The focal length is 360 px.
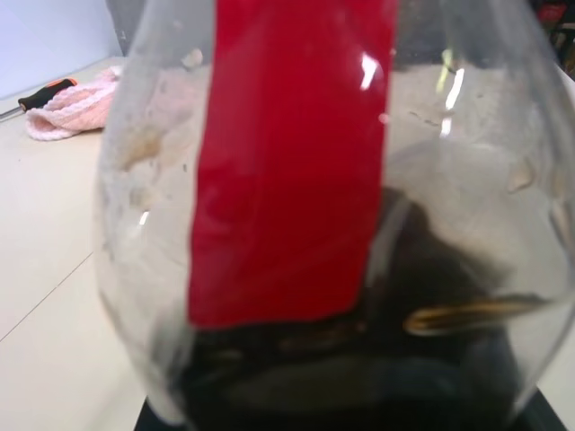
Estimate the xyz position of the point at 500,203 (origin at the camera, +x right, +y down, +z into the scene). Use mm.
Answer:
(86, -6, 143)

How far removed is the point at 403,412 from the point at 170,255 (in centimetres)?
10.3

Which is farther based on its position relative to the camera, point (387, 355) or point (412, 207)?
point (412, 207)

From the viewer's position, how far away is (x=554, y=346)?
11.2 cm

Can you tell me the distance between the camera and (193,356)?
0.092 meters

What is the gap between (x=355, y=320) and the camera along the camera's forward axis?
3.51 inches

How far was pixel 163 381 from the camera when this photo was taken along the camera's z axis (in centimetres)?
10.0

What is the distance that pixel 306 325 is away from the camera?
86mm

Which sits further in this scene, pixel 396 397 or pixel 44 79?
pixel 44 79

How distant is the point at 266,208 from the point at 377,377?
0.059 m

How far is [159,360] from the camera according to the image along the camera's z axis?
0.115 metres

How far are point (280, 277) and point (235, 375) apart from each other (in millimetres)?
30

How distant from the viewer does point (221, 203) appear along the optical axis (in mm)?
121

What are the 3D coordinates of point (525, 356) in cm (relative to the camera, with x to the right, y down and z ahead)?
(6.9, 4.1, 10.2)

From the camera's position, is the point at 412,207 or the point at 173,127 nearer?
the point at 412,207

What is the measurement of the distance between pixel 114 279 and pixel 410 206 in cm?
12.9

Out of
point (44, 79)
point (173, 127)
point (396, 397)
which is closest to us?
point (396, 397)

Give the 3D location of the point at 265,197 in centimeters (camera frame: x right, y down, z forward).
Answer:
(-0.8, -0.6, 11.5)

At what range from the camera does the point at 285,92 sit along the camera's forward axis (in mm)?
133

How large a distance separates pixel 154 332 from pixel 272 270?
5.2 cm

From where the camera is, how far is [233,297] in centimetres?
10.0

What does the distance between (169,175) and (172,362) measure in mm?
102

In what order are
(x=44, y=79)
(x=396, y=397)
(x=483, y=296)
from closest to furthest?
(x=396, y=397), (x=483, y=296), (x=44, y=79)
